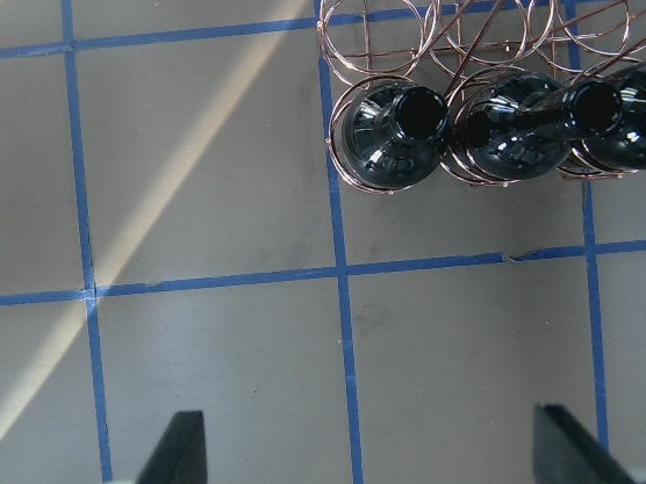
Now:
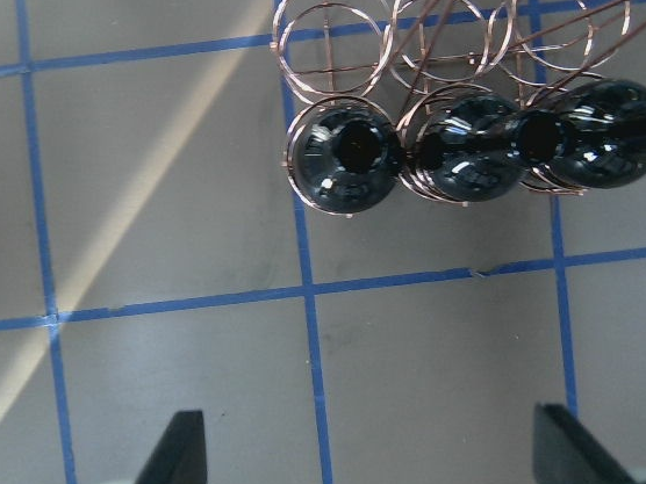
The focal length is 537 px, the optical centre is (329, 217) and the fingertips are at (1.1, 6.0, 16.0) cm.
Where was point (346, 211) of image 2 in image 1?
[388, 188]
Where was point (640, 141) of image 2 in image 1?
out of view
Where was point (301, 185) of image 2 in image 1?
[346, 160]
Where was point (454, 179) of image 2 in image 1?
[499, 156]
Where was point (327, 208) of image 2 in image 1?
[370, 183]
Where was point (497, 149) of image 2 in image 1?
[550, 122]
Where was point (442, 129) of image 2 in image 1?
[488, 108]
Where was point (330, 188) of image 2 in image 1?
[378, 161]
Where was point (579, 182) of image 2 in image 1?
[620, 163]
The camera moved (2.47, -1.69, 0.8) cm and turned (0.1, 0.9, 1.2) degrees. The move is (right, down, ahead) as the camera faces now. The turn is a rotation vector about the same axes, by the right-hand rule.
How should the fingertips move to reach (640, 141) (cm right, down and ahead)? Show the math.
Match in image 1: out of view, so can't triangulate
Depth by eye ≈ 29.0 cm
Right of the camera = (x − centre x) × depth ÷ focal length = (640 − 329) × 29.0 ÷ 537 = 16.8 cm
Down from the camera = (y − centre y) × depth ÷ focal length = (141 − 217) × 29.0 ÷ 537 = -4.1 cm
From the fingertips = (right, down, depth) − fingertips = (16.8, -4.1, 29.0) − (1.1, 6.0, 16.0) = (15.7, -10.1, 13.0) cm
Between the fingers? no
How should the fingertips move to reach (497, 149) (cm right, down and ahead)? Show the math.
Match in image 1: (550, 122)
Lens distortion: small
Corrected for the turn = (550, 122) rotated by (-0.1, -0.9, -1.2) degrees = (538, 119)
Shift in x = 538 − 497 = 41 px
Pixels from centre = 538 − 329 = 209 px
Depth = (focal length × move right − pixels from centre × move ahead) ÷ shift = (537 × 2.47 − 209 × 0.8) ÷ 41 = (1326.39 − 167.2) ÷ 41 = 1159.19 ÷ 41 = 28.3 cm
Right of the camera = (x − centre x) × depth ÷ focal length = (497 − 329) × 28.3 ÷ 537 = 8.9 cm
Down from the camera = (y − centre y) × depth ÷ focal length = (149 − 217) × 28.3 ÷ 537 = -3.6 cm
From the fingertips = (right, down, depth) − fingertips = (8.9, -3.6, 28.3) − (1.1, 6.0, 16.0) = (7.8, -9.6, 12.3) cm
Between the fingers? no
